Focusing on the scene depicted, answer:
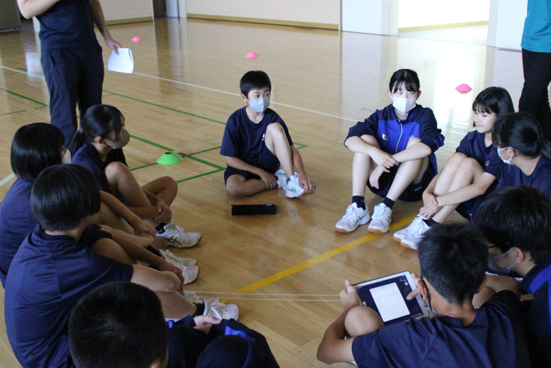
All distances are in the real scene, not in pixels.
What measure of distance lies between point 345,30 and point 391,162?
967cm

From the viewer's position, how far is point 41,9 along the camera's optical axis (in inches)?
135

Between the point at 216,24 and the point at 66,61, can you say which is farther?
the point at 216,24

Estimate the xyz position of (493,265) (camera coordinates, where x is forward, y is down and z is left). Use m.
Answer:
(1.66, 0.24, -0.64)

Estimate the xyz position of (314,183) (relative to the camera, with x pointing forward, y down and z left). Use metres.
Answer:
(3.59, 0.00, -0.24)

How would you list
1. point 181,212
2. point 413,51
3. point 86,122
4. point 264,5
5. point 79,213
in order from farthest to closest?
point 264,5
point 413,51
point 181,212
point 86,122
point 79,213

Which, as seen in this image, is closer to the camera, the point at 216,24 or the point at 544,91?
the point at 544,91

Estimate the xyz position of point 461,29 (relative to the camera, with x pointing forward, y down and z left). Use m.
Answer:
(12.99, -3.46, -4.18)

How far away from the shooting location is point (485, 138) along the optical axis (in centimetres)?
277

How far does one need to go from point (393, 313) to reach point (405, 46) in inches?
333

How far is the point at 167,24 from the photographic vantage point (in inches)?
558

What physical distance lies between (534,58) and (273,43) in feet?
23.1

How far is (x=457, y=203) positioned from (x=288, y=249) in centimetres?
85

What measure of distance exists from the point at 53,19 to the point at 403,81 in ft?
6.79

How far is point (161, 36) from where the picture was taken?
11.6m

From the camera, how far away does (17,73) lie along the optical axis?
7.92 metres

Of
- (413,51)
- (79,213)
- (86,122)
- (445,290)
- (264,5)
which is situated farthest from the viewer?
(264,5)

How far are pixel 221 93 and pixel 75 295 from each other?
4.91 metres

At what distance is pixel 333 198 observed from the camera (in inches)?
136

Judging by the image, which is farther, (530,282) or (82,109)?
(82,109)

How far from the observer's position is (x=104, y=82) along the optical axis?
7.25 metres

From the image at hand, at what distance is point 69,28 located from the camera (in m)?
3.52

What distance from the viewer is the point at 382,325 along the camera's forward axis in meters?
1.73
